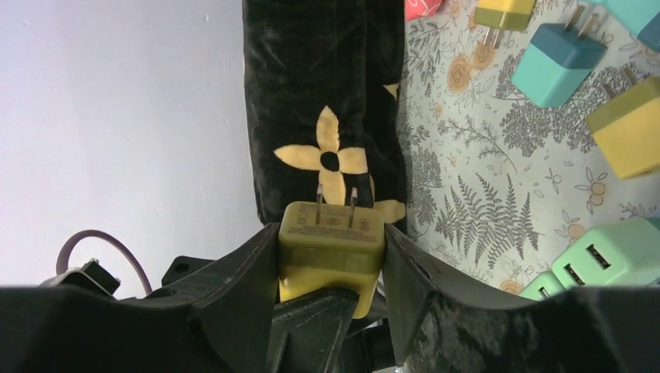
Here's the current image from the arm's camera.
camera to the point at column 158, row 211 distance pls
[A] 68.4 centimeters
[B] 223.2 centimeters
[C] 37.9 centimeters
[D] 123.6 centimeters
A
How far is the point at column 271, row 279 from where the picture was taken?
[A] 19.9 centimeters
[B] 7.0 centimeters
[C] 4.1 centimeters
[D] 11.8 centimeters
D
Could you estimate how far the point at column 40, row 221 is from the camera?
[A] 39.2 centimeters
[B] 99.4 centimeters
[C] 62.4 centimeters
C
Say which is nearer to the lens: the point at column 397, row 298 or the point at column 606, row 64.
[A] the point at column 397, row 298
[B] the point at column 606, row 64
A
